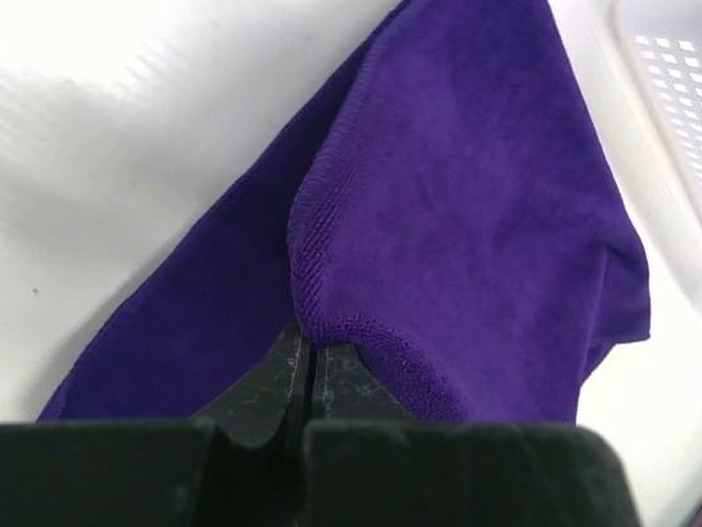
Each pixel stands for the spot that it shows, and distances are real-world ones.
line length the spot at x=629, y=219 to the spot at x=308, y=316: 262 millimeters.
the spot at x=433, y=220 depth estimate: 246 millimeters.
far object the spot at x=472, y=102 vs the spot at x=629, y=219: The spot at x=629, y=219.
d(the spot at x=472, y=102, the spot at x=433, y=220): 61 millimeters.
shallower of the spot at x=384, y=26 and the spot at x=308, y=316: The spot at x=308, y=316.
the spot at x=415, y=382 depth (from camera): 168 millimeters.
the spot at x=384, y=26 to the spot at x=542, y=345 straight line: 205 millimeters.
